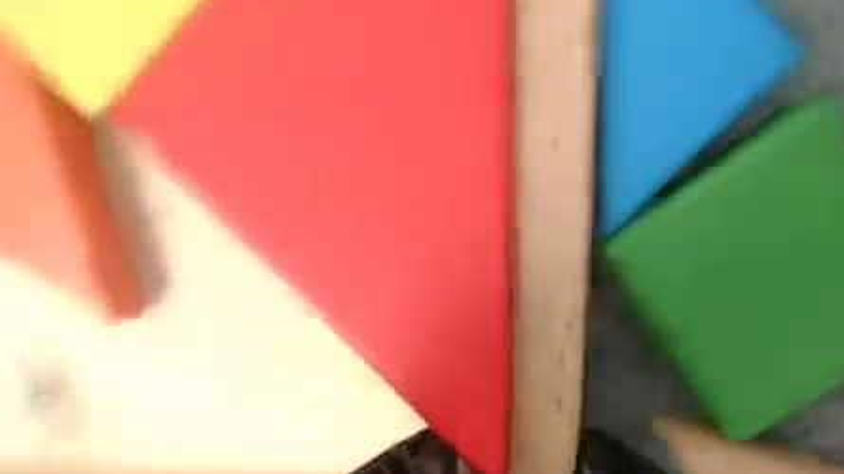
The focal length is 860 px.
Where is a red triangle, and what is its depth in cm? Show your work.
Pixel: (348, 150)
Edge pixels: (178, 173), (510, 175)
Size in pixels = sqrt((510 - 178)^2 + (175 - 173)^2) = 332 px
Real size: about 4.5 cm
Depth = focal length * real size / size in pixels = 860 * 4.5 / 332 = 11.7 cm
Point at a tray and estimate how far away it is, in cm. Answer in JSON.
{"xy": [550, 150], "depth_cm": 11.5}
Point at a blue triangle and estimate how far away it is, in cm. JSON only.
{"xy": [676, 35], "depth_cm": 11.1}
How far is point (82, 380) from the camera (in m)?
0.135
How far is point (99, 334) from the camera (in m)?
0.133
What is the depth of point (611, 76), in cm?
11.3
